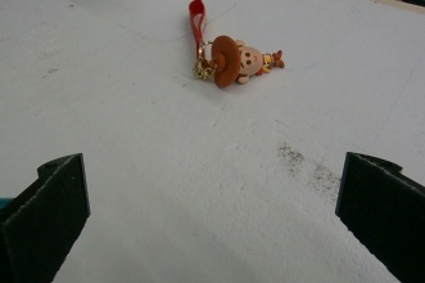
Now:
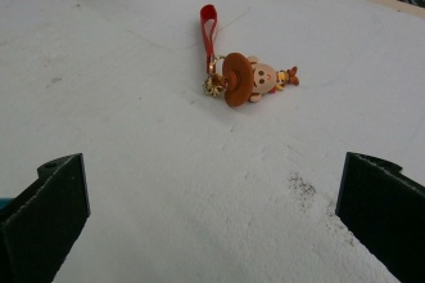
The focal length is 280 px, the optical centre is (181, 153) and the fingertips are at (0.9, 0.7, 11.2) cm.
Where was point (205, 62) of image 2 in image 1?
[194, 50]
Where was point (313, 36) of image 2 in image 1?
[297, 25]
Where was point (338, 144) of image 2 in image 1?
[323, 117]
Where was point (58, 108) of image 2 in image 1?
[55, 95]
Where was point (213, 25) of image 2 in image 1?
[201, 17]
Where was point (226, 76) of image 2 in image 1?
[215, 58]
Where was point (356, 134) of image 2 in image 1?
[339, 107]
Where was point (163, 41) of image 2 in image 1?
[154, 34]
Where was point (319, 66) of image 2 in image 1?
[302, 50]
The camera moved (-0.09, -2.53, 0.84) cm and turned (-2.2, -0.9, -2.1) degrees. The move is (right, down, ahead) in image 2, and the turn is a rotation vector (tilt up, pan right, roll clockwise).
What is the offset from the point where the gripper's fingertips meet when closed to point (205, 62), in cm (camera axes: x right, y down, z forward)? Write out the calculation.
In image 1: (194, 50)
Lens distortion: small
With the camera's turn undone = (194, 50) rotated by (2.2, 0.9, 2.1) degrees = (203, 38)
Shift in y = 38 - 62 = -24 px
Pixels from centre = 38 - 153 = -115 px
Depth = (focal length * move down - pixels from centre * move ahead) / shift = (280 * (-2.53) - (-115) * 0.84) / (-24) = (-708.4 - (-96.6)) / (-24) = -611.8 / (-24) = 25.5 cm
Right of the camera = (x - centre x) * depth / focal length = (205 - 181) * 25.5 / 280 = 2.2 cm
Down from the camera = (y - centre y) * depth / focal length = (62 - 153) * 25.5 / 280 = -8.3 cm
Offset = (right, down, depth) - fingertips = (2.2, -8.3, 25.5) - (0.9, 0.7, 11.2) = (1.3, -9.0, 14.3) cm
Between the fingers? no
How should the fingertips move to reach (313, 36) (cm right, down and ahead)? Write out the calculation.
In image 1: (297, 25)
Lens distortion: small
With the camera's turn undone = (297, 25) rotated by (2.2, 0.9, 2.1) degrees = (309, 15)
Shift in y = 15 - 36 = -21 px
Pixels from centre = 15 - 153 = -138 px
Depth = (focal length * move down - pixels from centre * move ahead) / shift = (280 * (-2.53) - (-138) * 0.84) / (-21) = (-708.4 - (-115.92)) / (-21) = -592.48 / (-21) = 28.2 cm
Right of the camera ≈ 13.4 cm
Down from the camera ≈ -11.9 cm
Offset = (right, down, depth) - fingertips = (13.4, -11.9, 28.2) - (0.9, 0.7, 11.2) = (12.5, -12.6, 17.0) cm
Between the fingers? no
